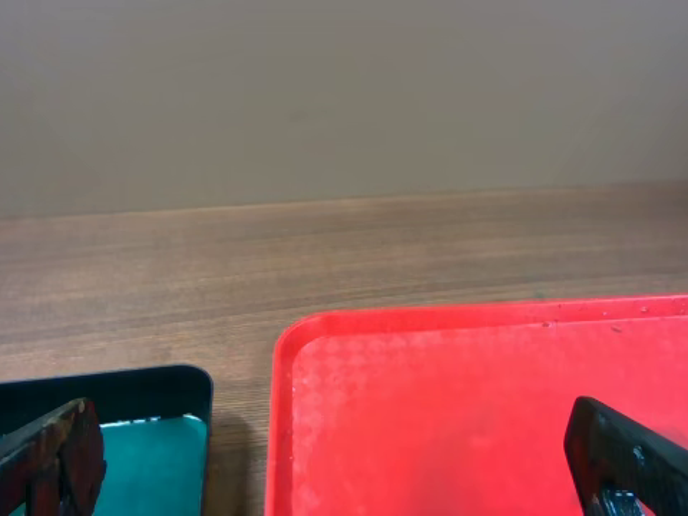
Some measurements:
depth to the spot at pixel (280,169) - 59.8 cm
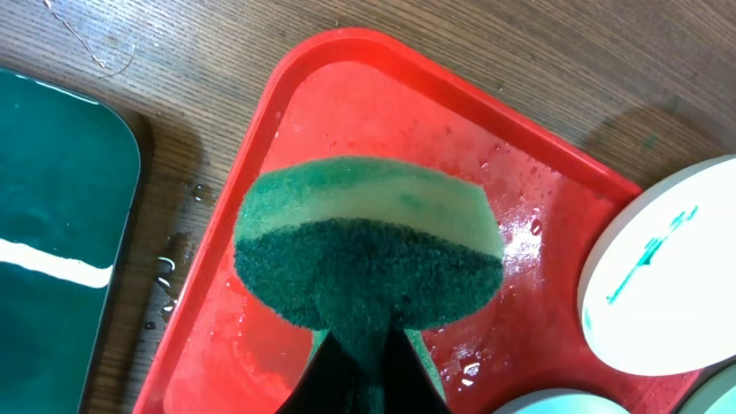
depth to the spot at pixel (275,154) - 20.7 cm
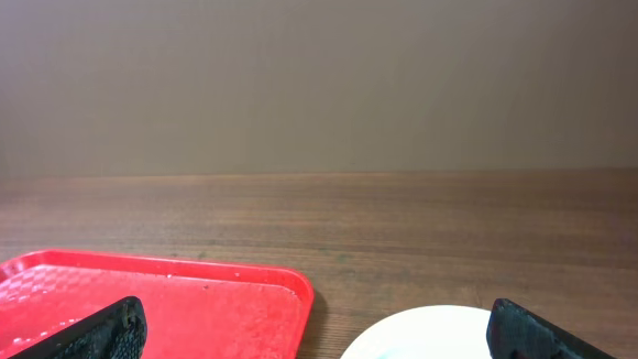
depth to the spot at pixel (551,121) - 54.8 cm
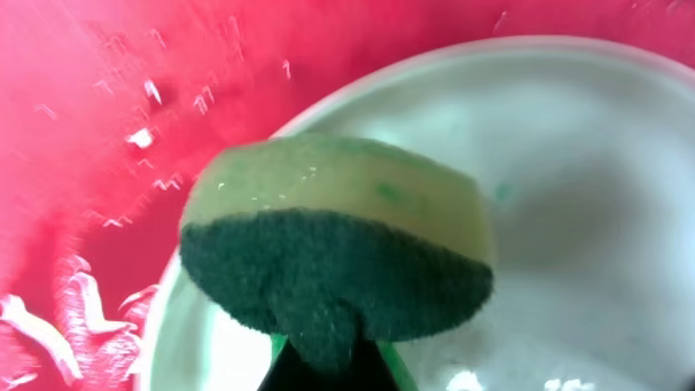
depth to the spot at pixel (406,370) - 13.2 cm
